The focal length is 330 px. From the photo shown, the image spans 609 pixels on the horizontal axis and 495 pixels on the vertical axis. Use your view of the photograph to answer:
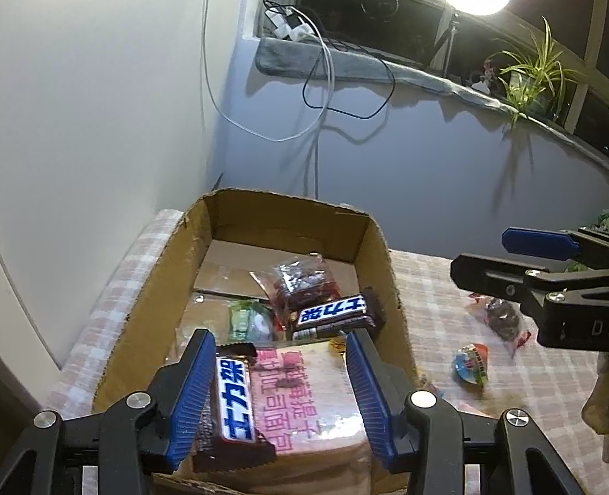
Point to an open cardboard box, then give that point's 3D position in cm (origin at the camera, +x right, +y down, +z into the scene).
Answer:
(387, 271), at (6.8, 1.9, 26.7)

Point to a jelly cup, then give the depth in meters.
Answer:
(470, 362), 0.256 meters

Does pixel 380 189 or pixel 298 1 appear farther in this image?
pixel 298 1

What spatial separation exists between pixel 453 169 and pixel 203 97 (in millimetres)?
588

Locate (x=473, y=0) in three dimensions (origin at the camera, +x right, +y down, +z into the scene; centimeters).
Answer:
(46.3, -65.3, 60.8)

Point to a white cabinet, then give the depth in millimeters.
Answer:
(73, 83), 166 millimeters

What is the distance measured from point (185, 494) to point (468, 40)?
1.664 m

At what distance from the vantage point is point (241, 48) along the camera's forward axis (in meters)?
0.593

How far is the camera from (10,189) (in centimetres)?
13.1

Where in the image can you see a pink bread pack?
(314, 394)

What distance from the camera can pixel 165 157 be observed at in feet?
1.266

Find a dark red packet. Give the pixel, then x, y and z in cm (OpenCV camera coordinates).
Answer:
(303,279), at (0.0, 2.5, 26.2)

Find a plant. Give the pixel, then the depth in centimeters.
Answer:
(532, 72), 60.4 centimeters

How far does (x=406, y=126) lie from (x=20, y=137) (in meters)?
0.715

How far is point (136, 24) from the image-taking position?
8.59 inches

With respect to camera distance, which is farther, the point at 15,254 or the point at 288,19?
the point at 288,19

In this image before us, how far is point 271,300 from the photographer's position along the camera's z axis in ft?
0.842

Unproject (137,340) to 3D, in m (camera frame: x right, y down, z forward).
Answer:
(-0.102, 0.057, 0.179)

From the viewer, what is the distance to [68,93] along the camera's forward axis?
164mm

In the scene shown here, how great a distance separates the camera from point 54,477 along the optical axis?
42 millimetres

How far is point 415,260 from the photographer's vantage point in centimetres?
39.0

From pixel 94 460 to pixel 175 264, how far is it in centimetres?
20.0

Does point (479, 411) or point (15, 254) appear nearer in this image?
point (15, 254)
